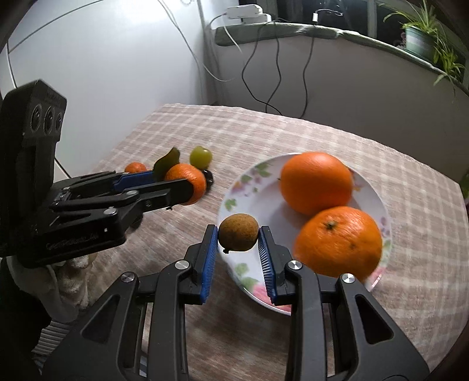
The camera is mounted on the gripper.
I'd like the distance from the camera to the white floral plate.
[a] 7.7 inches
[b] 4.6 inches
a
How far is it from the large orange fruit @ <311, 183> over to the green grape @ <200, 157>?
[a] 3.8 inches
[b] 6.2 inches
b
